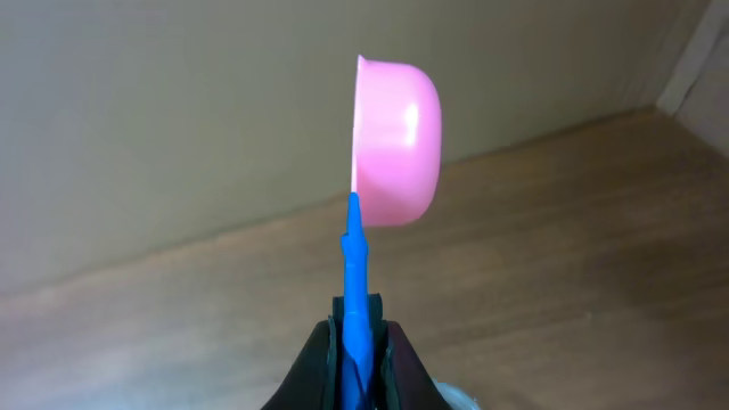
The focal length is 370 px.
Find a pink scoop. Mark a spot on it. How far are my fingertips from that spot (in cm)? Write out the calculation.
Where the fingertips would meet: pixel (360, 339), depth ≈ 9.5 cm
Pink scoop: pixel (395, 136), depth ≈ 13.9 cm
Forward = object depth - fingertip depth = 13.9 - 9.5 = 4.4 cm
Right of the fingertips ≈ 1.3 cm
Down from the fingertips ≈ -6.0 cm
Total distance = sqrt(forward^2 + right^2 + down^2) = sqrt(4.4^2 + 1.3^2 + (-6.0)^2) = 7.6 cm
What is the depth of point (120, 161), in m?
0.43
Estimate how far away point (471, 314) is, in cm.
39.9
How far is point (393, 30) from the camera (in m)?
0.38
